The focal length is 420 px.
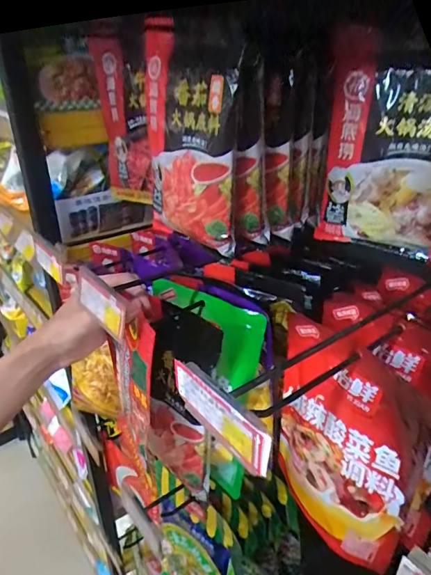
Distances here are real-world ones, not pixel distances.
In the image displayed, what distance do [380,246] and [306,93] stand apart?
0.642 feet

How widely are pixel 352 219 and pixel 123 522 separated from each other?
3.050ft

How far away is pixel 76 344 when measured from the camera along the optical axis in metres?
0.46

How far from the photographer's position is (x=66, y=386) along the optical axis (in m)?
0.96

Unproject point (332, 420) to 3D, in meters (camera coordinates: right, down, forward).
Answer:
(0.123, 0.139, 0.441)

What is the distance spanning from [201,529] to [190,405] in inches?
16.56

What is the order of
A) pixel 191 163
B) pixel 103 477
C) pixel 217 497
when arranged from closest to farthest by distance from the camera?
1. pixel 191 163
2. pixel 217 497
3. pixel 103 477

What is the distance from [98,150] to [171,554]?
2.203ft

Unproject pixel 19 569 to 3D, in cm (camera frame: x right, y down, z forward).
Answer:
(-65.4, 93.9, 139.5)

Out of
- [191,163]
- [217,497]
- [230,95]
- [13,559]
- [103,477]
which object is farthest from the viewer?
[13,559]

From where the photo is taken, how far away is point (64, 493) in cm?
147.0

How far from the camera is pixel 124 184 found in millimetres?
640

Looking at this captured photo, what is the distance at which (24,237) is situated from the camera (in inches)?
28.19

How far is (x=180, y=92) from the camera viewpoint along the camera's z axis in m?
0.46

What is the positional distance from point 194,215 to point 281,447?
0.33 metres

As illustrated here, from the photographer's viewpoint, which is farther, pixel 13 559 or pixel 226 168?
pixel 13 559

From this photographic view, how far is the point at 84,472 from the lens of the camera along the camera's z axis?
105.4 cm

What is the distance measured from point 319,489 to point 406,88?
44.6 centimetres

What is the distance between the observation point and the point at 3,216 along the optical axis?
0.82 meters

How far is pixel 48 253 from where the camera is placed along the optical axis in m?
0.52

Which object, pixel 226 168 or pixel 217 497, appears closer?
pixel 226 168

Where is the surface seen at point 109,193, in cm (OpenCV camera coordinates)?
(-16.6, -14.6, 65.5)

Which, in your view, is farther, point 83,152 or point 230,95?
point 83,152
